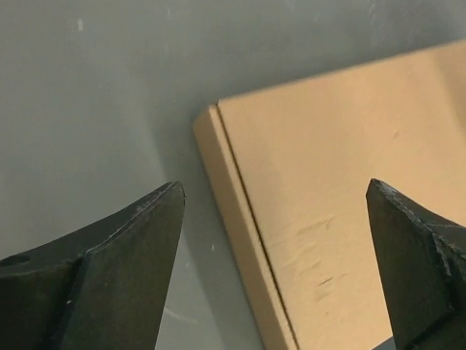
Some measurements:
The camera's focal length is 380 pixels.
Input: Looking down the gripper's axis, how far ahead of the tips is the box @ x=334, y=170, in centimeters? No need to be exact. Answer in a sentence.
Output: Measured along the approach axis, the fingertips are short of the box @ x=334, y=170 by 7 centimeters.
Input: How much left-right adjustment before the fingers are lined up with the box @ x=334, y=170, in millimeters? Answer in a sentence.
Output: Seen from the wrist camera, the box @ x=334, y=170 is offset from the fingertips by 41 millimeters to the right.
